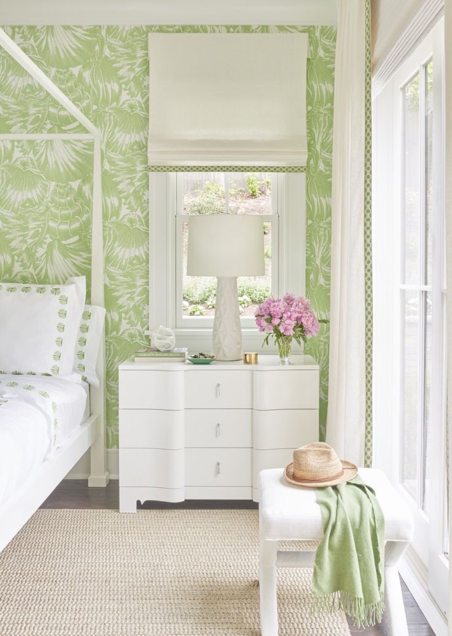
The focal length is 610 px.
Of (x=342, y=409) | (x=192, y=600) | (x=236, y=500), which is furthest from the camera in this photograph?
(x=236, y=500)

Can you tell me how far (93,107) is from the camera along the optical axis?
3.49m

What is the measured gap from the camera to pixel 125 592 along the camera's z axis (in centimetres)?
224

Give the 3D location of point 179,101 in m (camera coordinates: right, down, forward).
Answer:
(-0.26, -1.22, 3.41)

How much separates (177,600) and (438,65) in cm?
215

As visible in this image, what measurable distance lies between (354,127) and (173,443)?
169 centimetres

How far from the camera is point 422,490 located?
2506 mm

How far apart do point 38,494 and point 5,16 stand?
8.71 ft

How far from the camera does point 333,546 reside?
178 centimetres

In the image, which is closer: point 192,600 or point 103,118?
point 192,600

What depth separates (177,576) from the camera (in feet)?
7.75

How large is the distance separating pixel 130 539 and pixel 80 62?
260 cm

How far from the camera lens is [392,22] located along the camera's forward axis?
2297 millimetres

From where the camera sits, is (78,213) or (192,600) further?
(78,213)

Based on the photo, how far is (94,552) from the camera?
2576 millimetres

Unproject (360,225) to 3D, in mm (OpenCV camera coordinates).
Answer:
(567, -392, 2564)

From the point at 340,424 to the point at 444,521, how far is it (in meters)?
0.67

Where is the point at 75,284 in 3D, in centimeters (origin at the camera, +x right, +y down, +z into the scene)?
(-82, -18, 328)

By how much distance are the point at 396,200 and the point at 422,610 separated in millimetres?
1763

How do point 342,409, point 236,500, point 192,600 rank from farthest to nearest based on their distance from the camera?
point 236,500 > point 342,409 > point 192,600

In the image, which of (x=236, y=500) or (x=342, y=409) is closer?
(x=342, y=409)

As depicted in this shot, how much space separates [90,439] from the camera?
3250 millimetres

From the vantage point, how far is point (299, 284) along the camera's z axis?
3.49 metres
